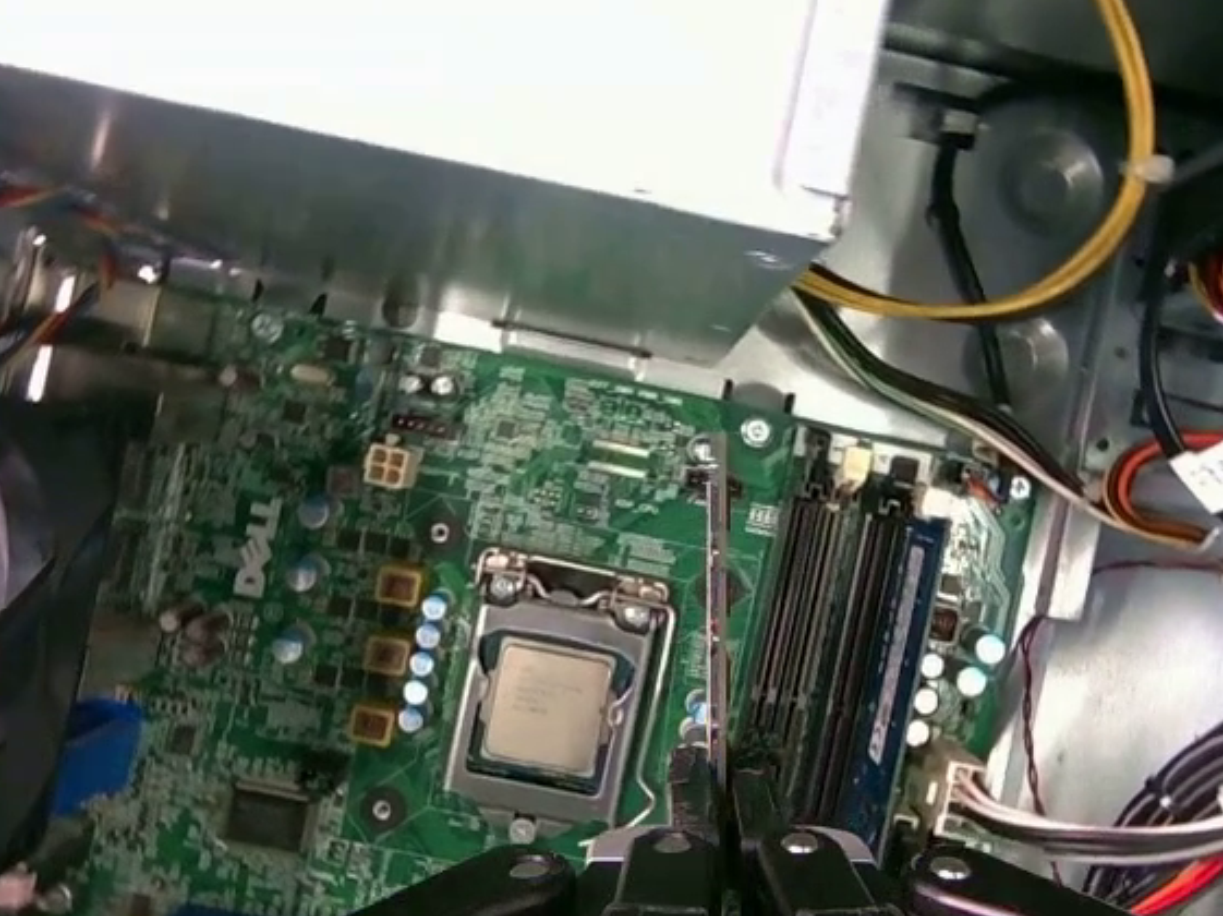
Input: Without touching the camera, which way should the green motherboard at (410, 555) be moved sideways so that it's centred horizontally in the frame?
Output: Right
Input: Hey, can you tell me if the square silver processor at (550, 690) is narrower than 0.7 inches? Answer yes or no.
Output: No
